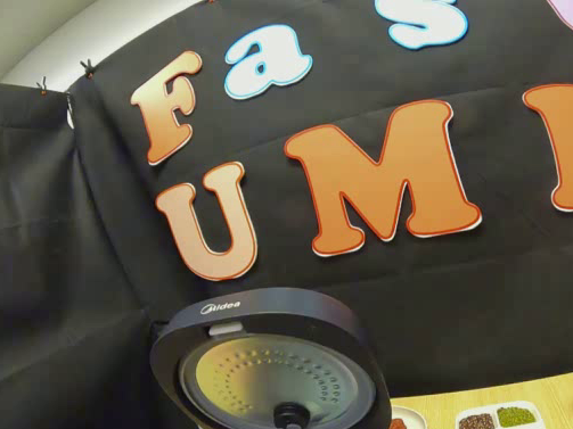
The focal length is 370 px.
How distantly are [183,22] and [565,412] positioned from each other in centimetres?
149.4

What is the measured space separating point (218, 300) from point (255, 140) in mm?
644

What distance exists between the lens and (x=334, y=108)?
30.73 inches

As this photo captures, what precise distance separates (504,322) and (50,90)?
165.6 centimetres

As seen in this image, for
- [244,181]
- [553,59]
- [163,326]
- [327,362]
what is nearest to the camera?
[327,362]

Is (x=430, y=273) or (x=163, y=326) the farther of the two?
(x=163, y=326)

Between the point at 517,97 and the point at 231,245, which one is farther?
the point at 231,245

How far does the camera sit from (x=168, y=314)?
3.710 ft

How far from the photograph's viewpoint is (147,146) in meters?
1.066

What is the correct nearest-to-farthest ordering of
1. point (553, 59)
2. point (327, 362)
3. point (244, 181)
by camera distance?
point (327, 362) < point (553, 59) < point (244, 181)

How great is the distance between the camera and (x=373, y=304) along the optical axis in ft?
2.503

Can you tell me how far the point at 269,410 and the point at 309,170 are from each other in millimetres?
585

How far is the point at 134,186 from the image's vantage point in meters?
1.132

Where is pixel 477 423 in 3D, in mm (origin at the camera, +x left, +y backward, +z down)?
(-343, -480, 413)

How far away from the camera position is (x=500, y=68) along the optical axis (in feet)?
1.989

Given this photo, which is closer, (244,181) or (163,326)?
(244,181)

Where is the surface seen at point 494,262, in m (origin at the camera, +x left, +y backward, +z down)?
(-0.412, -0.631, 0.093)

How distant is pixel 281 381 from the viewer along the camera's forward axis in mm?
329

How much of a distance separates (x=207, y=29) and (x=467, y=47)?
2.335 feet

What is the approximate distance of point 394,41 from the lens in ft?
2.325

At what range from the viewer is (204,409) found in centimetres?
35.7

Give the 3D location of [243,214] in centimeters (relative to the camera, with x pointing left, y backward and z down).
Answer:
(10.9, -91.3, -0.2)

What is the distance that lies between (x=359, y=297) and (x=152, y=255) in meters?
0.698
